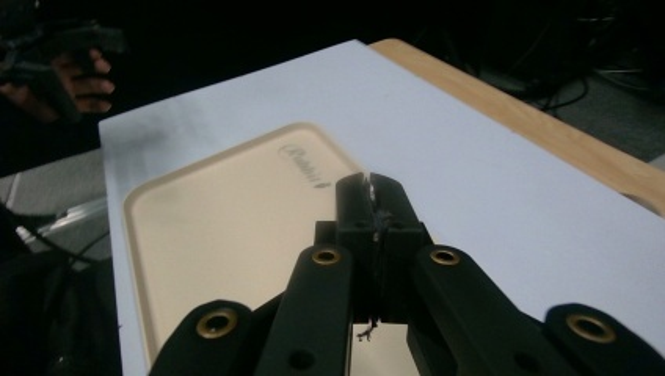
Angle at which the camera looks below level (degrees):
45°
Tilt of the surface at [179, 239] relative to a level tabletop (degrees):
0°
